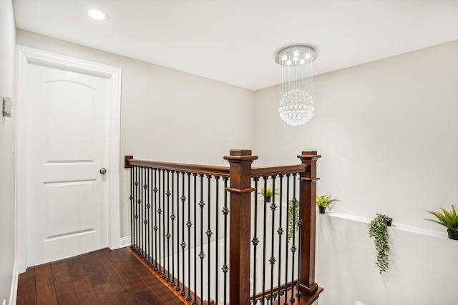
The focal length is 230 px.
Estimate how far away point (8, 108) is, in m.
1.289
